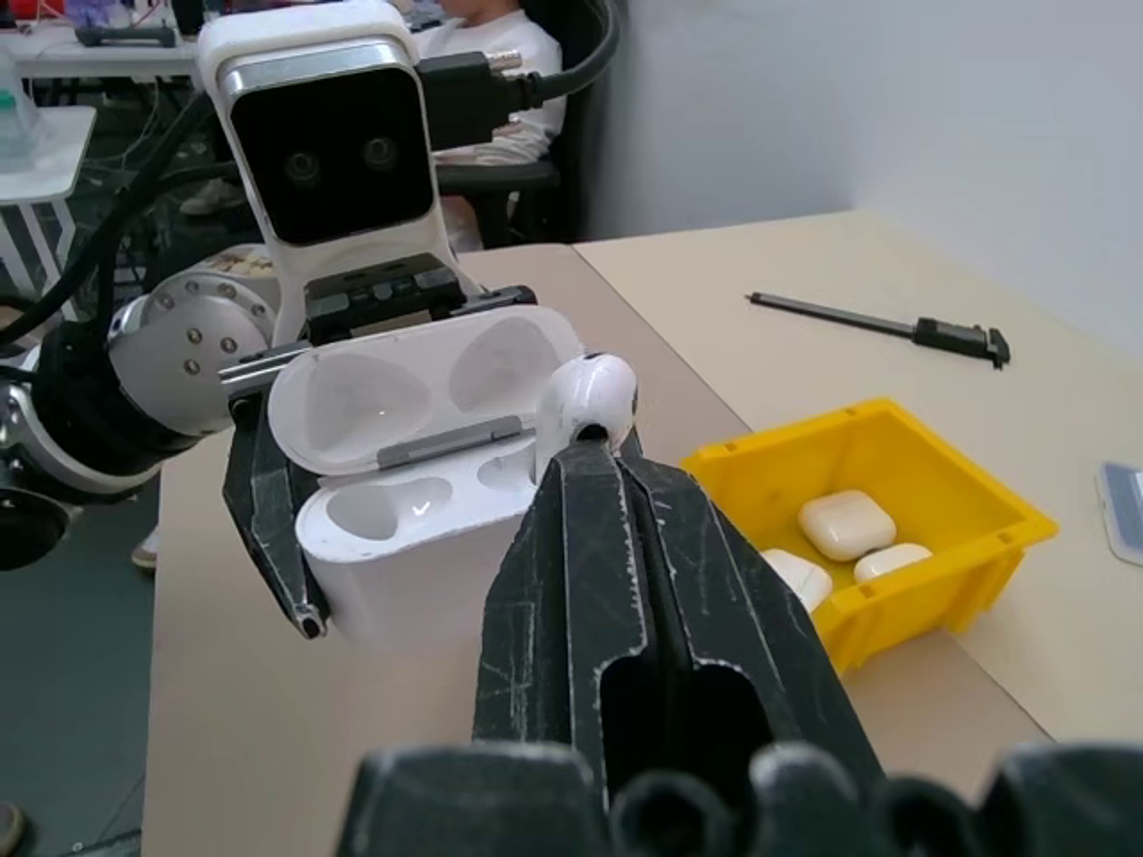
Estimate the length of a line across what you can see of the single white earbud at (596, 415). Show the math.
Physical size ≈ 1.7 cm
Edges: (538, 415), (634, 415)
Size in pixels = 634 − 538 = 96 px
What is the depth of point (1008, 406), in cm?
54.6
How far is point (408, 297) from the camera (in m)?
0.160
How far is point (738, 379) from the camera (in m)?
0.556
